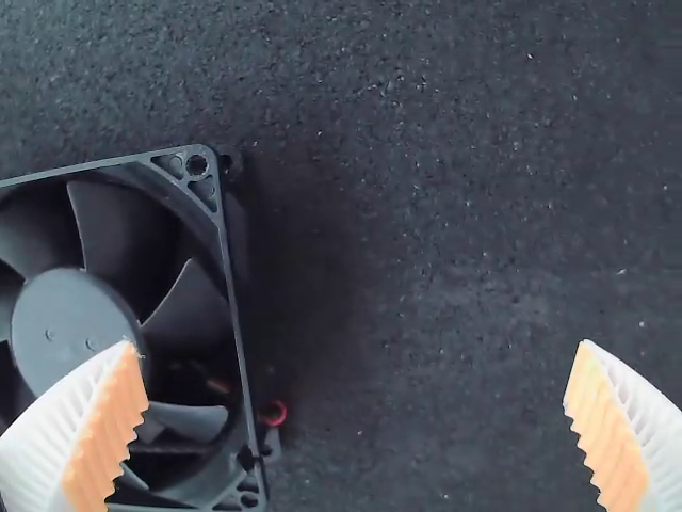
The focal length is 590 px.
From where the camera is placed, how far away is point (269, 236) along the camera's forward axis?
0.157 meters

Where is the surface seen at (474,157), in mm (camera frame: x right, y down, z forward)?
(33, -30, 152)

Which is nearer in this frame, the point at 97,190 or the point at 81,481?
the point at 81,481

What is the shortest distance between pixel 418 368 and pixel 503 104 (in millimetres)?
78

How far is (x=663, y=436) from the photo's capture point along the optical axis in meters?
0.094

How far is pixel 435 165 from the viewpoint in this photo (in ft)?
0.500

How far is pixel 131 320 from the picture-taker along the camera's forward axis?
12.9 centimetres

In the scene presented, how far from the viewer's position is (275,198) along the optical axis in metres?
0.155

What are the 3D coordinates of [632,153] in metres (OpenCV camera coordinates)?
(0.083, -0.034, 0.150)

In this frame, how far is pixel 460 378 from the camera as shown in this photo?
6.47 inches

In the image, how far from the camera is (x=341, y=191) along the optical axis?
6.07 inches

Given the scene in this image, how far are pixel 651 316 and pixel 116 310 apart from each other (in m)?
0.153

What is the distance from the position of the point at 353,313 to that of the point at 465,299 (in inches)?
1.22

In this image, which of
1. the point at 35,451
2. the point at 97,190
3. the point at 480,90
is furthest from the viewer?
the point at 480,90

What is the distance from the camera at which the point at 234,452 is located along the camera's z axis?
5.34 inches

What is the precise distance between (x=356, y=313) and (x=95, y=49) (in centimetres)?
10.9

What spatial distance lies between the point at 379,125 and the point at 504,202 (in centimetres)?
3.9

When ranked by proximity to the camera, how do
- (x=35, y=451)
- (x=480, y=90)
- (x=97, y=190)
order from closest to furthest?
(x=35, y=451) → (x=97, y=190) → (x=480, y=90)

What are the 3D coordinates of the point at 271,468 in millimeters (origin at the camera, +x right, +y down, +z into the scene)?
(-24, 62, 172)

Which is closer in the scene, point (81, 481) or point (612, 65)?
point (81, 481)

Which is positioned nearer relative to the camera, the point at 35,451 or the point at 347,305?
the point at 35,451

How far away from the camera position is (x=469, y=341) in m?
0.162

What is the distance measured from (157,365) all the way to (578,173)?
0.123 metres
